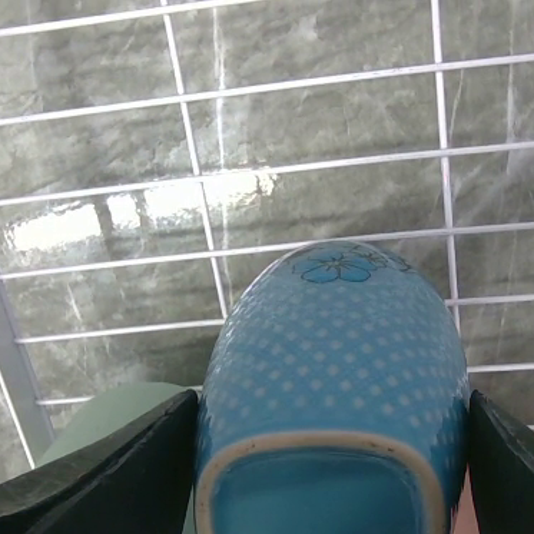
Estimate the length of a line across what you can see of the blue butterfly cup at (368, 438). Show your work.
Real size ≈ 5.8 cm
Edges: (199, 429), (461, 444)
Size in the image = √((461 - 199)² + (444 - 429)²) = 262 px
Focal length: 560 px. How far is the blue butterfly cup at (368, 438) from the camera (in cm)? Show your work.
Depth = focal length × real size / size in the image = 560 × 5.8 / 262 = 12.4 cm
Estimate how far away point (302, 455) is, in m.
0.11
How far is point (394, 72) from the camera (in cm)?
21.6
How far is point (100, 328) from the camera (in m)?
0.26
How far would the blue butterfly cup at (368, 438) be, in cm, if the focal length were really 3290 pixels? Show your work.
Depth = focal length × real size / size in the image = 3290 × 5.8 / 262 = 72.8 cm
